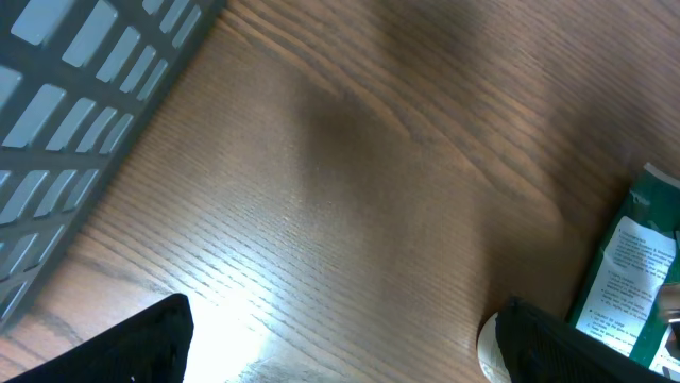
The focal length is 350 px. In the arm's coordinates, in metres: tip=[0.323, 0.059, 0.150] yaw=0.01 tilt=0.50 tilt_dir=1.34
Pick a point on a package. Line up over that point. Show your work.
Package: at (614, 310)
Spot straight below the gripper: (313, 242)
Error right in the image ≈ 0.231 m
Error up in the image ≈ -0.052 m
Image right, in the arm's axes = (cos(yaw), sin(yaw)) = (cos(0.01), sin(0.01)) = (1.000, 0.010)
Image up, in the arm's axes = (-sin(yaw), cos(yaw)) = (-0.010, 1.000)
Move = error right · image right + error up · image up = 0.231 · (1.000, 0.010) + (-0.052) · (-0.010, 1.000) = (0.232, -0.050) m
Goal = tip + move = (0.323, 0.059) + (0.232, -0.050) = (0.555, 0.009) m
Length of the move = √(0.232² + (-0.050)²) = 0.237 m
Lined up to begin with (within 0.02 m)? 0.237 ≥ 0.02, so no
